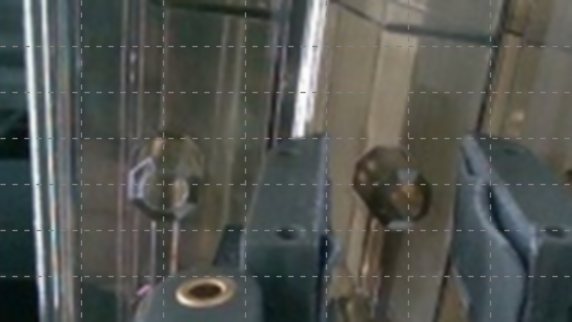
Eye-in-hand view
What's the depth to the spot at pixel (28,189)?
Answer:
The spot at pixel (28,189) sits 1.32 m from the camera.
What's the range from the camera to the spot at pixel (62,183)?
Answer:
Seen from the camera, the spot at pixel (62,183) lies at a depth of 0.10 m.
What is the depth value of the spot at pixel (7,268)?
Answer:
Measured from the camera, the spot at pixel (7,268) is 1.35 m away.
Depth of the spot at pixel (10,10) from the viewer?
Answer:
Looking through the camera, the spot at pixel (10,10) is about 1.71 m away.
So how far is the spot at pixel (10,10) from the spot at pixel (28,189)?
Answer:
The vector from the spot at pixel (10,10) to the spot at pixel (28,189) has a length of 0.60 m.
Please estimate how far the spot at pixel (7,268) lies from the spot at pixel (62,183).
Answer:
The actual distance between the spot at pixel (7,268) and the spot at pixel (62,183) is close to 1.37 m.
